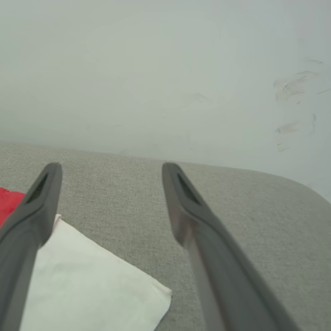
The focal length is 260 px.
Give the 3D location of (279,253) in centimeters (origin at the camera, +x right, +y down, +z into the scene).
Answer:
(11.6, 9.1, 29.2)

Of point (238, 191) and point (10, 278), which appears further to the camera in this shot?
point (238, 191)

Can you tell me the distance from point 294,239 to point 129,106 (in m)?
0.388

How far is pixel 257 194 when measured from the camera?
39.4 centimetres

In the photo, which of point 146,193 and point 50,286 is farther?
point 146,193

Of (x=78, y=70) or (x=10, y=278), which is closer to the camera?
(x=10, y=278)

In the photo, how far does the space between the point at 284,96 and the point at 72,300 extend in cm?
56.9

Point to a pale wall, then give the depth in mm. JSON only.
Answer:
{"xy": [109, 49], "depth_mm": 490}

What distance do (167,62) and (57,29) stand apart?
23.3 cm

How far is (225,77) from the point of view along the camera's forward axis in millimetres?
549

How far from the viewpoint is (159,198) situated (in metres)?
0.319

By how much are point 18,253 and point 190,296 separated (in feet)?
0.605

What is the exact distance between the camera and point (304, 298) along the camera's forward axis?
0.249 metres

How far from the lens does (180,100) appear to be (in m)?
0.563

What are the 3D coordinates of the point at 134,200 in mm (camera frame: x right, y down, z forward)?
(-38, 42, 302)

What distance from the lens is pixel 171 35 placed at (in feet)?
1.623

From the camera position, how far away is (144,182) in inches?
13.56

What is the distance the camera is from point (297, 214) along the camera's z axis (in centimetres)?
37.2
